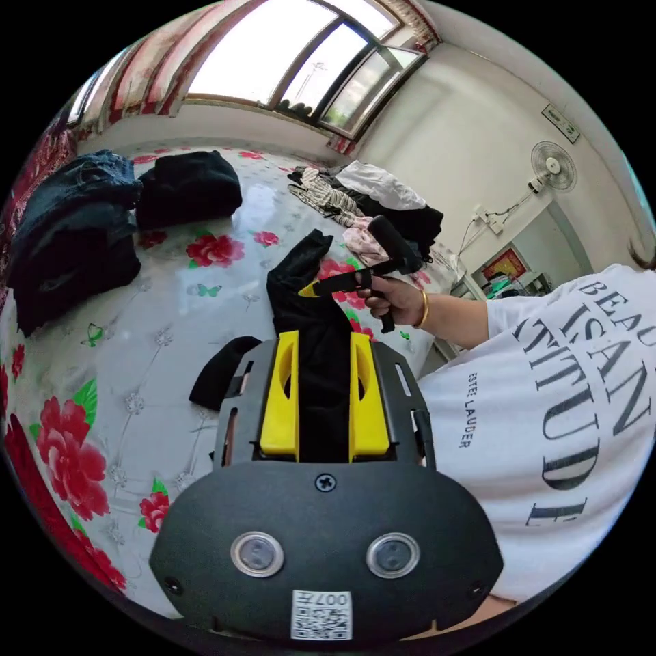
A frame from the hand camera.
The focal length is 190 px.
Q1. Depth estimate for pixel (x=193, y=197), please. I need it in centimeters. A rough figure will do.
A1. Depth: 35 centimeters.

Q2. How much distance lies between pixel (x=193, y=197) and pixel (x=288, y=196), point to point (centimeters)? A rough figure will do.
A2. Straight line: 61 centimeters.

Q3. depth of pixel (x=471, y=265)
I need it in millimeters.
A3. 1934 millimeters.

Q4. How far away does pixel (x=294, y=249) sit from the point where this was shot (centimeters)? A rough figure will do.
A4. Its depth is about 56 centimeters.

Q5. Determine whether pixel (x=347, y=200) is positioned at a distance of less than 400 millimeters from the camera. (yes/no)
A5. no

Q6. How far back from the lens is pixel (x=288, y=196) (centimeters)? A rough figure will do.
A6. I'd say 84 centimeters.

